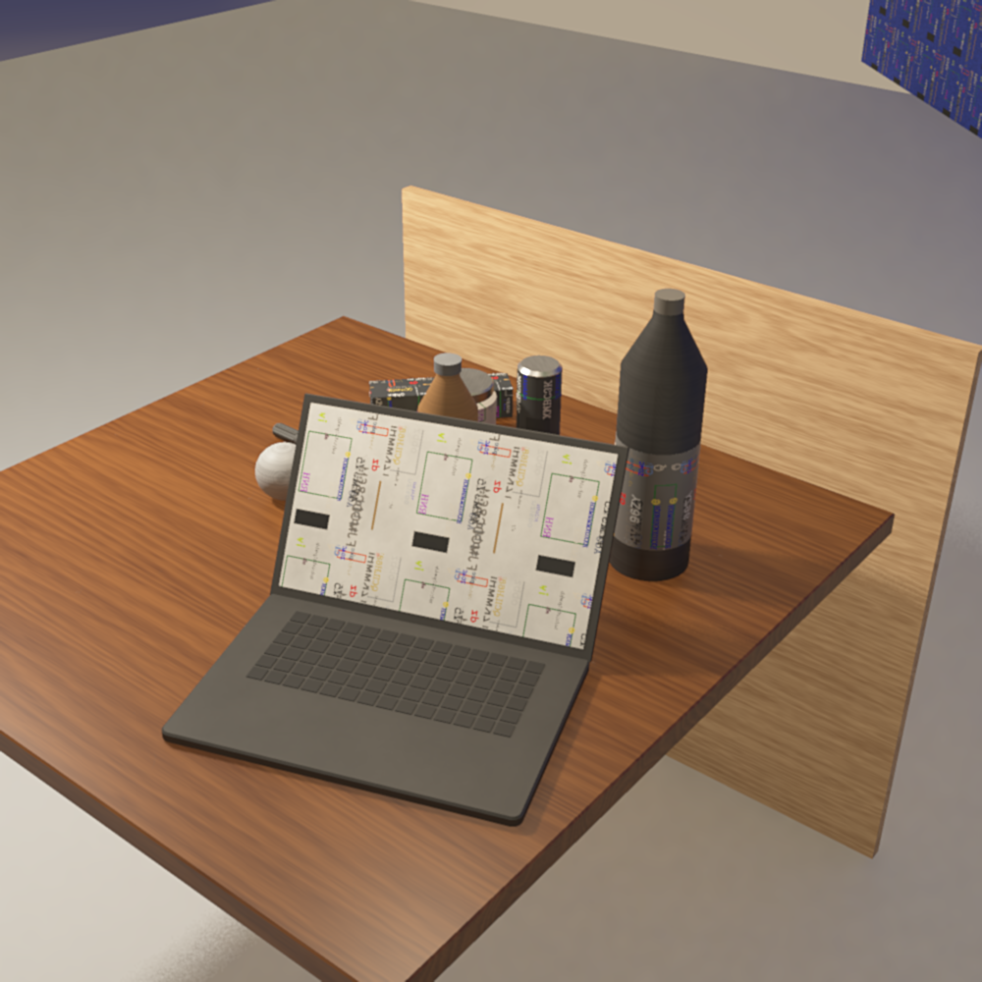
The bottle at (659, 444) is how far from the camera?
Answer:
1.39 meters
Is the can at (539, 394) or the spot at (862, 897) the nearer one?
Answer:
the can at (539, 394)
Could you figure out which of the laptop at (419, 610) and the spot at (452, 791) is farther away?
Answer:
the laptop at (419, 610)
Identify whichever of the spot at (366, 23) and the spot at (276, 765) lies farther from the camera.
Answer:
the spot at (366, 23)
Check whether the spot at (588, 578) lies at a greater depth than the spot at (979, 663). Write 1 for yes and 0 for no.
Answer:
0
